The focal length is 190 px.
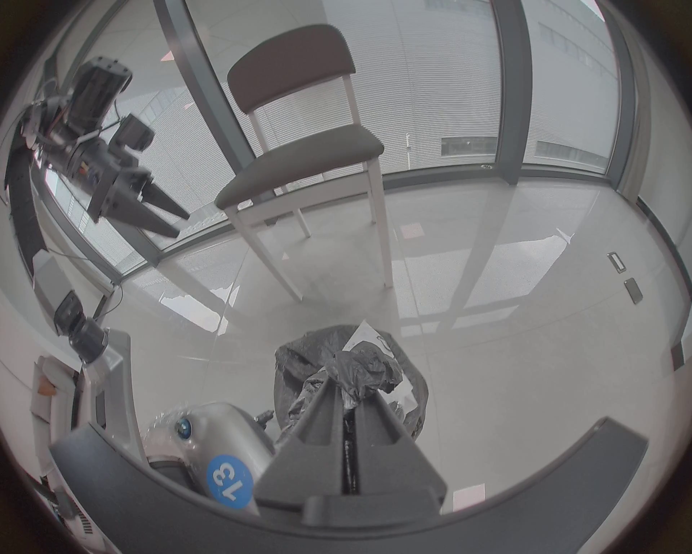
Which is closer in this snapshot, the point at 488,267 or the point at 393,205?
the point at 488,267

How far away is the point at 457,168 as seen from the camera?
2.888 feet

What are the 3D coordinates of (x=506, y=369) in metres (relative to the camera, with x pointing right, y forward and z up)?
(0.428, 0.365, -0.243)

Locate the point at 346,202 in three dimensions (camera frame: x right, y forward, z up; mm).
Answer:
(9, 1007, 421)

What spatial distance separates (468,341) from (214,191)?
1530mm

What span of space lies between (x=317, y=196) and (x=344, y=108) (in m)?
0.750

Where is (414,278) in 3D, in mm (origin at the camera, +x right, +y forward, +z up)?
(236, 615, -2)

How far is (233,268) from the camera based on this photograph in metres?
0.905

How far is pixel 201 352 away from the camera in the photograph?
2.085 feet

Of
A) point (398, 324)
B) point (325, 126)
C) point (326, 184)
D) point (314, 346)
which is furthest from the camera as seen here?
point (325, 126)

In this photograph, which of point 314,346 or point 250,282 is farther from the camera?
point 250,282

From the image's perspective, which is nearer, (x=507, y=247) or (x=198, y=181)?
(x=507, y=247)

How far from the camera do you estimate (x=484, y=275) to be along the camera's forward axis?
545 millimetres

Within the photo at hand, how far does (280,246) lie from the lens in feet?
2.980

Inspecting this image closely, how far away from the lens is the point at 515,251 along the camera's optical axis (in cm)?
55.6

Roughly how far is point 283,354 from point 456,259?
2.062 ft

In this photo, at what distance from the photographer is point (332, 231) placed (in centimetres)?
87.3

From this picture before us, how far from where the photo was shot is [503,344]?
1.326 feet

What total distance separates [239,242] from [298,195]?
884 millimetres

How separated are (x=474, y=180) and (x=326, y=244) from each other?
944 millimetres

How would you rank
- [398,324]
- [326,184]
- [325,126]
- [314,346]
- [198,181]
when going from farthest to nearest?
[198,181]
[325,126]
[398,324]
[326,184]
[314,346]

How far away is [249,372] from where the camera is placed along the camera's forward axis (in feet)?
1.791

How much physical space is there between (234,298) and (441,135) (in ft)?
4.408
